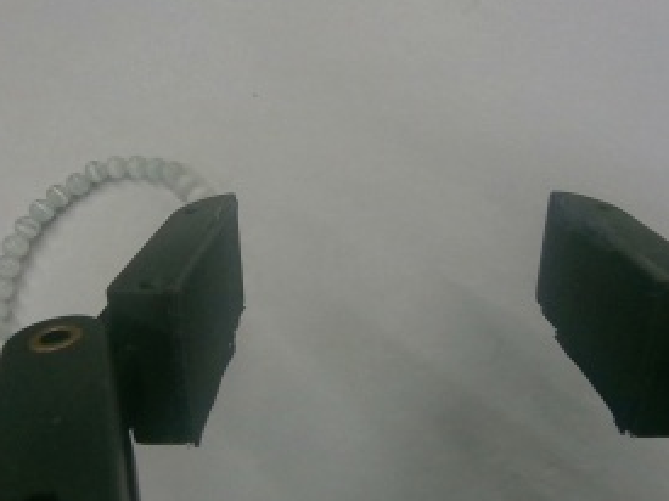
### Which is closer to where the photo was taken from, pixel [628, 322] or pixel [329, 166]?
When pixel [628, 322] and pixel [329, 166] are compared by distance to the camera, the closer is pixel [628, 322].

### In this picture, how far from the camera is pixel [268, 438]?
Pixel [268, 438] lies at roughly 4.6 inches from the camera.

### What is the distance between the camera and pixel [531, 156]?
In this image, the depth of pixel [531, 156] is roughly 5.9 inches.

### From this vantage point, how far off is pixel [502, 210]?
The estimated depth of pixel [502, 210] from the camera is 5.6 inches.

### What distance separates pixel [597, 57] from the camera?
The depth of pixel [597, 57] is 6.6 inches.

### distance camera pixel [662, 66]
In this image, the depth of pixel [662, 66] is roughly 6.4 inches.

